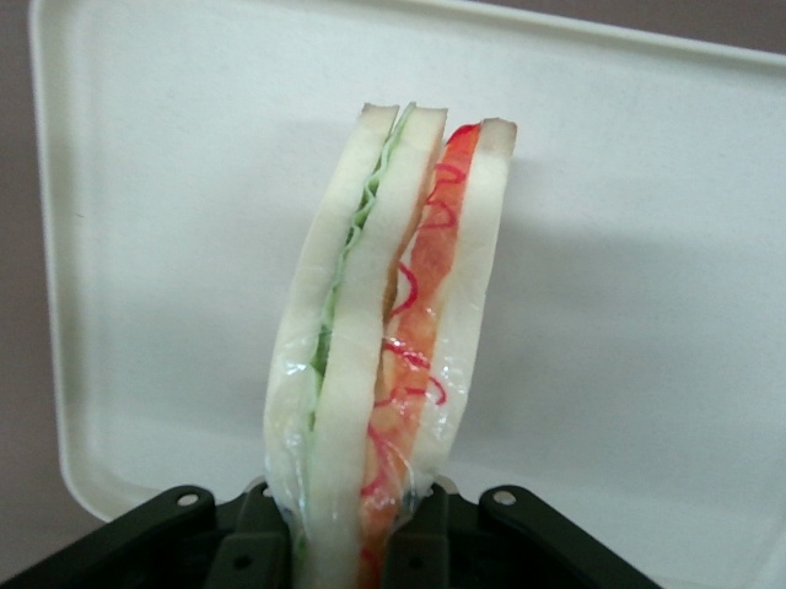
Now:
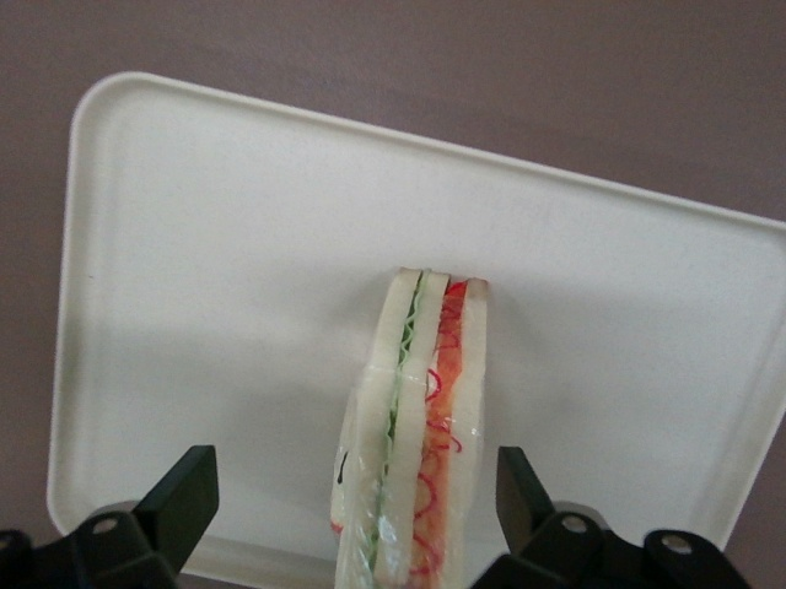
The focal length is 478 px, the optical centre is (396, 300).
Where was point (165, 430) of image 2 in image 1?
[182, 390]
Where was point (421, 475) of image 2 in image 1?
moved
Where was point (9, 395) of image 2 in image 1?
[7, 359]
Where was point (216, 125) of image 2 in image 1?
[210, 12]
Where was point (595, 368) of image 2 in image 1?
[690, 297]
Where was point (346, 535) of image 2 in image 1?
moved
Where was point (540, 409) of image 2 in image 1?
[621, 349]
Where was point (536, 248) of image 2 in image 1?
[618, 147]
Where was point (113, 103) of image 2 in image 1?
out of view
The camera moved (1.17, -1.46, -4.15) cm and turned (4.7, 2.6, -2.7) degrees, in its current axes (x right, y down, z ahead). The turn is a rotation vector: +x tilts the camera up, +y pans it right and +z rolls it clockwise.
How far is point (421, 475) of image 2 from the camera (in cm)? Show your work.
Same point in image 1: it moved, so can't triangulate
Depth ≈ 16.7 cm
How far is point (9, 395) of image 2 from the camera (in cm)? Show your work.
Same point in image 1: (7, 359)
Lens distortion: small
Without the rotation = (7, 359) rotated by (-4.7, -2.6, 2.7) degrees = (-39, 382)
Parallax in x = -39 − 9 = -48 px
Pixels from centre = -39 − 396 = -435 px
Depth = (focal length × move right − pixels from centre × move ahead) / parallax = (478 × 1.17 − (-435) × (-4.15)) / (-48) = (559.26 − 1805.25) / (-48) = -1245.99 / (-48) = 26.0 cm
